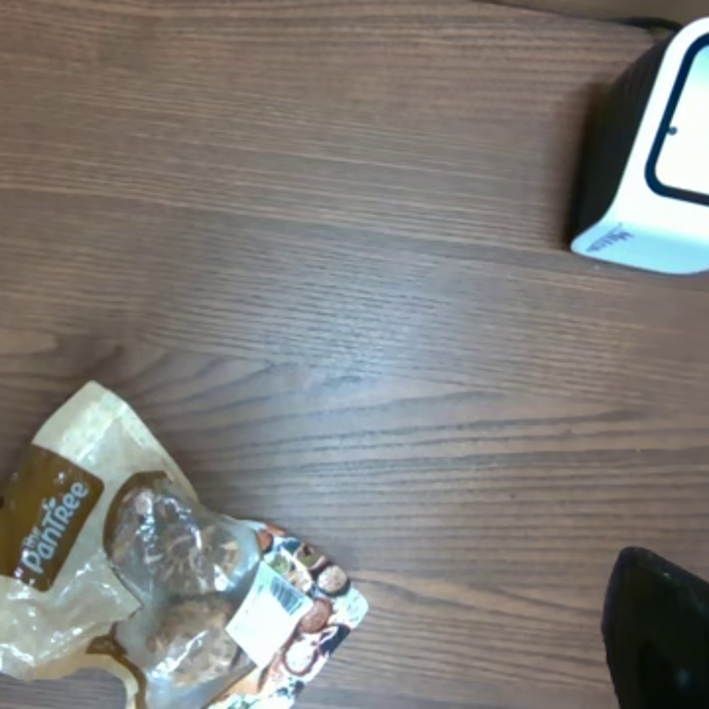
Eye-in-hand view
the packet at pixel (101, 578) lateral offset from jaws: 0.086 meters left
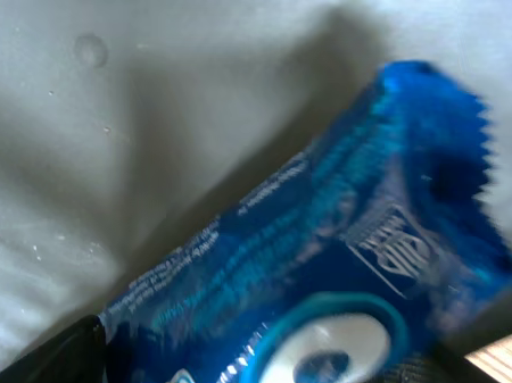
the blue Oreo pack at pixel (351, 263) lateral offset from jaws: 0.023 meters right
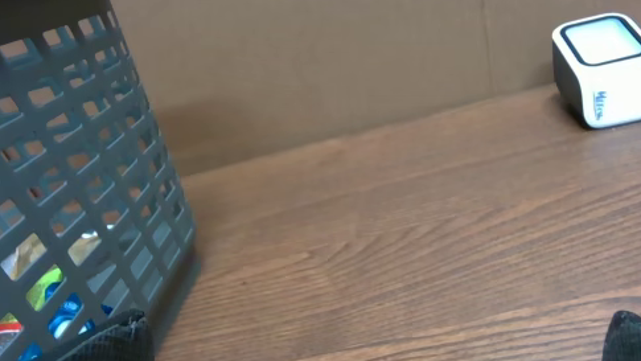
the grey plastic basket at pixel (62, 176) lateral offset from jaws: 0.192 meters left
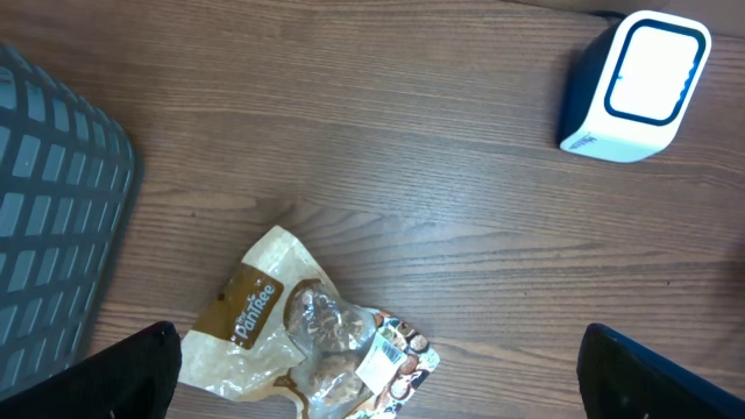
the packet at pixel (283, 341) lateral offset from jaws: 0.086 meters left
